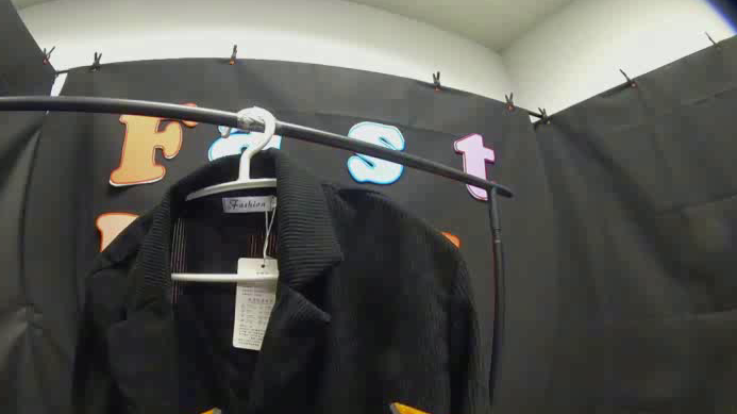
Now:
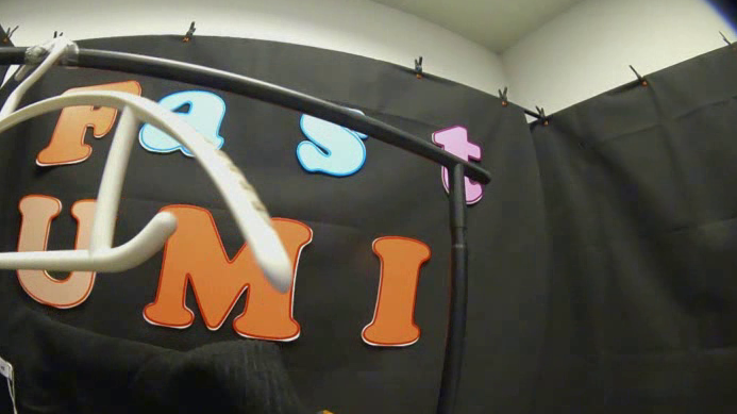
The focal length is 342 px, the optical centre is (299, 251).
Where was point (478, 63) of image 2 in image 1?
[483, 65]
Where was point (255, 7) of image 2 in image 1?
[277, 22]
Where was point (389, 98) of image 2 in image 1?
[417, 113]
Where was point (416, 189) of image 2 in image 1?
[447, 192]
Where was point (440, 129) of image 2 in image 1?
[460, 138]
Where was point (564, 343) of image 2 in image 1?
[573, 311]
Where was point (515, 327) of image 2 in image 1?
[532, 300]
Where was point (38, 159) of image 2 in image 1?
[111, 179]
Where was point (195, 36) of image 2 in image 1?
[239, 59]
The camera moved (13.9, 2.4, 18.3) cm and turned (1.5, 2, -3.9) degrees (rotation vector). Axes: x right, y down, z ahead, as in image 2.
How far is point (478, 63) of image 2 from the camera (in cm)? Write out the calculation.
In image 1: (483, 65)
Lens distortion: too large to triangulate
Depth by eye: about 143.7 cm
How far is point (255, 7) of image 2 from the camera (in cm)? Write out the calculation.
In image 1: (277, 22)
Lens distortion: too large to triangulate
Depth by eye: about 125.3 cm
